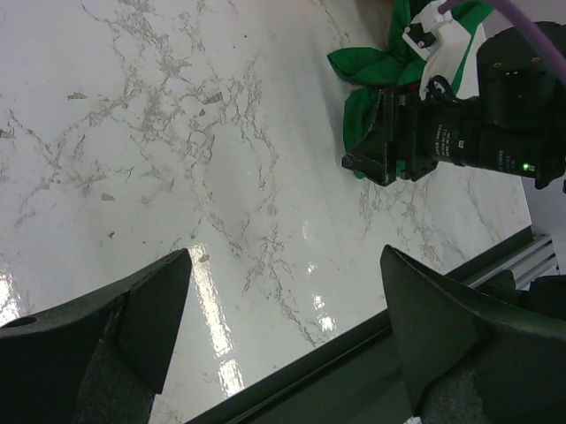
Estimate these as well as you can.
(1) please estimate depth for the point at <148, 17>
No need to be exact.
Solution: ~34 cm
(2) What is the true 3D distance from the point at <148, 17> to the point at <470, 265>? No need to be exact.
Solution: ~58 cm
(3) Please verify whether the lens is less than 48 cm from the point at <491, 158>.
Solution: yes
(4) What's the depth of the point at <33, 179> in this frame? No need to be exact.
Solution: ~27 cm
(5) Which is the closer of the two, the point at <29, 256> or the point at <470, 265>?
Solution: the point at <29, 256>
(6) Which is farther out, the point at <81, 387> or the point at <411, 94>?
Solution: the point at <411, 94>
